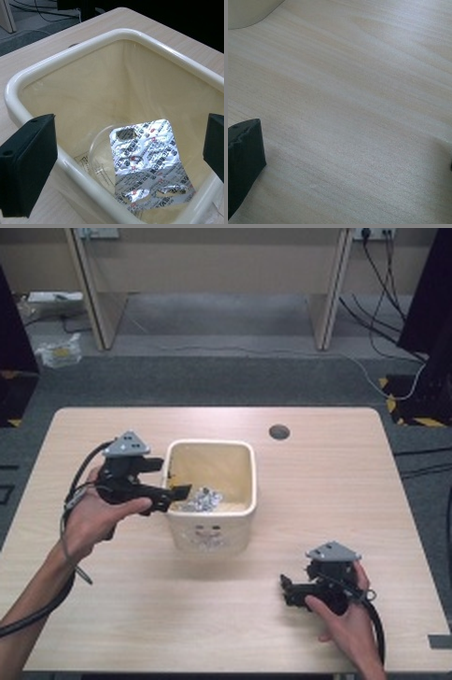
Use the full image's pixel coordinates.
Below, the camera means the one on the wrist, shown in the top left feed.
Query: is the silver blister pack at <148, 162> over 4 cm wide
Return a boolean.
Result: true
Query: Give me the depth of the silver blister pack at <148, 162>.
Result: ~17.4 cm
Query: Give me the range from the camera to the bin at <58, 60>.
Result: ~17.3 cm
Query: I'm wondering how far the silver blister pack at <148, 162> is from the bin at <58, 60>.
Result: ~11.7 cm
